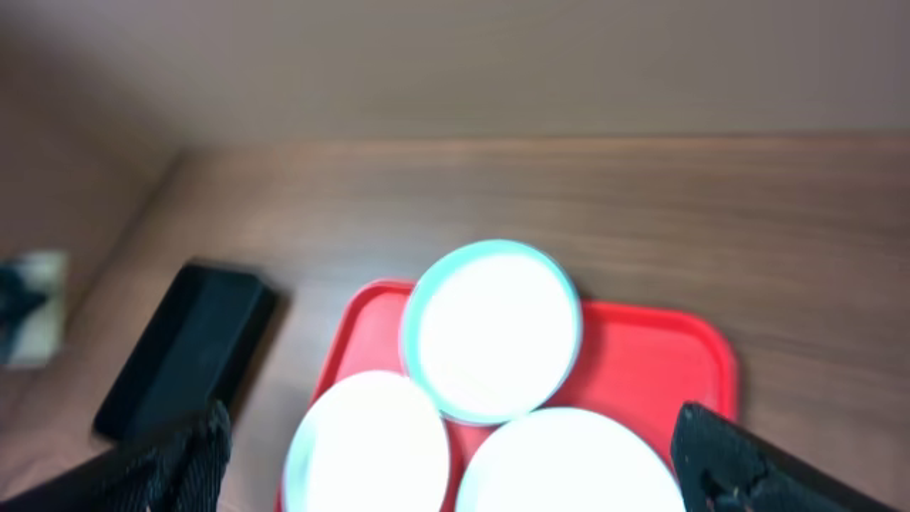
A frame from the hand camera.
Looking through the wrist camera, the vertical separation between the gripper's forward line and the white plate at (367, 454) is 313mm down.
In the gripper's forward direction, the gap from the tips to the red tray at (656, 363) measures 269mm.
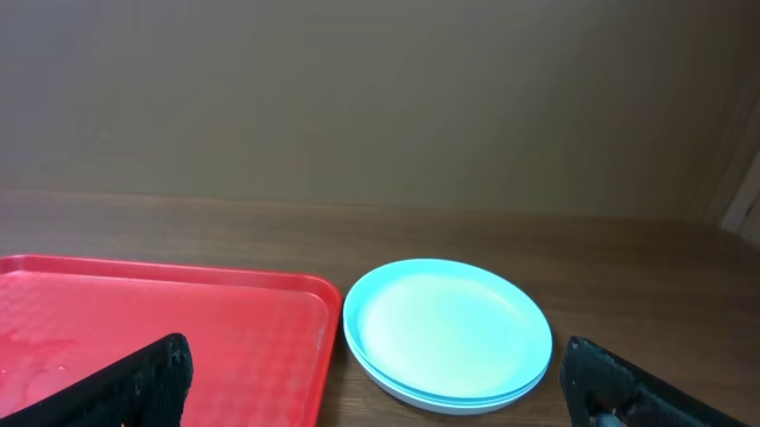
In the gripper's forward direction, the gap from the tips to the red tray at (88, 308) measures 229mm.
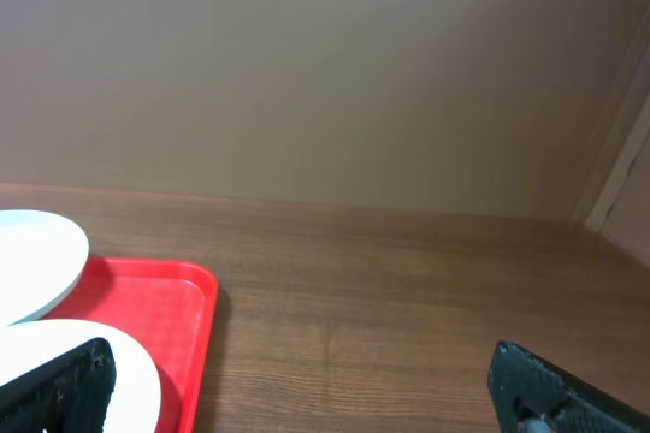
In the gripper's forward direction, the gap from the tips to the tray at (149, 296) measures 246mm.
